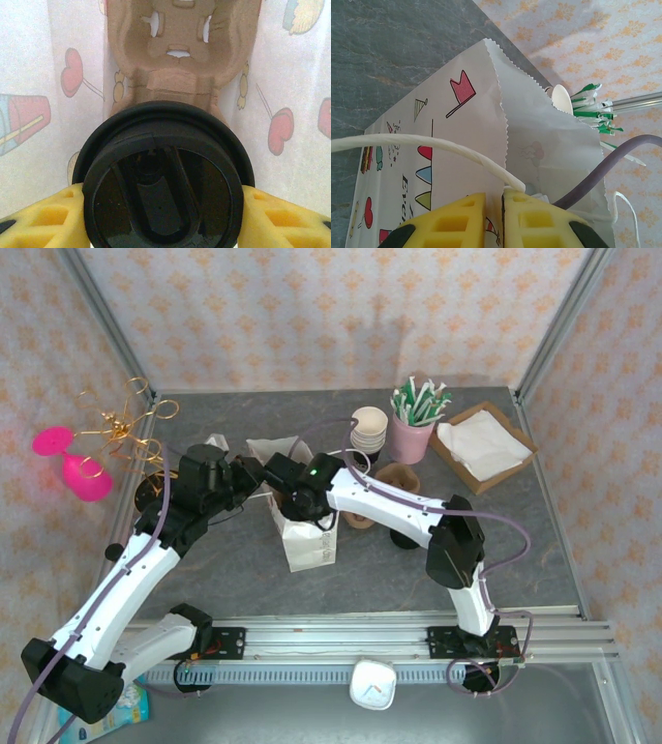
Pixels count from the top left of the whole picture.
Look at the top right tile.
How far left/right, up/down and in/out from the fingertips is the paper bag located at (455, 134) (millimetres)?
left by 25, up by 12 and forward by 41
